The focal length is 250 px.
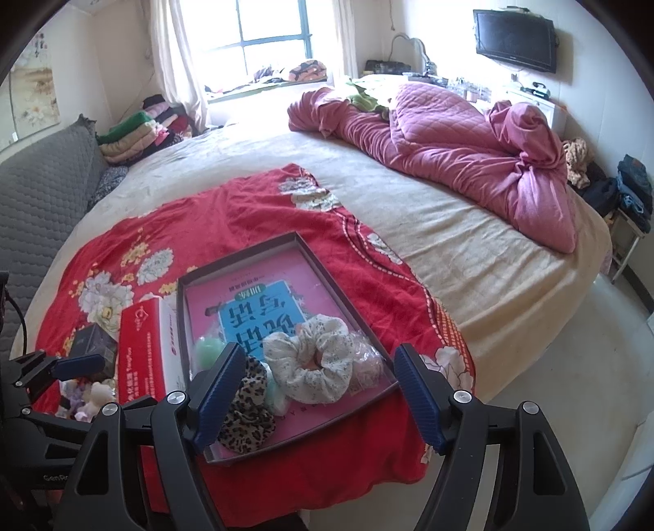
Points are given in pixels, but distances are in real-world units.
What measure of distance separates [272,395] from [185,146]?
1.649 metres

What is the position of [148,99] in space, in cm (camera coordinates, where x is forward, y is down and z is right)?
(162.6, -186.8, -179.5)

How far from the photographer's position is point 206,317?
0.355m

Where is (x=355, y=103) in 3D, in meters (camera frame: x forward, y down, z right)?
(0.851, -0.725, 0.139)

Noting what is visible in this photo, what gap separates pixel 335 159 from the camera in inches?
29.58

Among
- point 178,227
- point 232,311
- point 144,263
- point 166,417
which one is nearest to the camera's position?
point 166,417

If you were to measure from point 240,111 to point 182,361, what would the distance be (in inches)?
113.10

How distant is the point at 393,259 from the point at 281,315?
0.193 metres

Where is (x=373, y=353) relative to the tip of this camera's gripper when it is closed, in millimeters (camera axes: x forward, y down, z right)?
(124, 40, 53)

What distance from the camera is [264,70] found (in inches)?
96.36

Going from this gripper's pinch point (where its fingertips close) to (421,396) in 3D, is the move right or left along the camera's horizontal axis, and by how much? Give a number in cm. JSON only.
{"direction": "right", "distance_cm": 3.7}

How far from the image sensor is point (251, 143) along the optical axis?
1.026 metres

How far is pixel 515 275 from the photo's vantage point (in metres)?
0.351

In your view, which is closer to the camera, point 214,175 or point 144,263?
point 144,263

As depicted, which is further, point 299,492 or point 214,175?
point 214,175

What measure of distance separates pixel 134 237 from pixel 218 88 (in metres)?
3.013

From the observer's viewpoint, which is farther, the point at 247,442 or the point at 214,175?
the point at 214,175

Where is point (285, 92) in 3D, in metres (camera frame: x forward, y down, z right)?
(2.290, -2.139, -0.414)

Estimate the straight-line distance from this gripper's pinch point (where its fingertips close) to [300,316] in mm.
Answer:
216

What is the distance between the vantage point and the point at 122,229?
578 mm

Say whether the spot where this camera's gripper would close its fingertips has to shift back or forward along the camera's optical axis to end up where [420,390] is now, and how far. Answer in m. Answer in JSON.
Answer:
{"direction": "back", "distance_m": 0.044}

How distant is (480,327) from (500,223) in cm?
30.6

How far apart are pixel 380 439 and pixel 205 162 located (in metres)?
1.135

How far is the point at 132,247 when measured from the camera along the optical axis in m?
0.529

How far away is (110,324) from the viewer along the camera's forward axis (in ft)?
1.195

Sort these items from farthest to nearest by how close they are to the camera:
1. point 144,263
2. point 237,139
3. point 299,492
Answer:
point 237,139 > point 144,263 > point 299,492

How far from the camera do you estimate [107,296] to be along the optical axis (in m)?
0.421
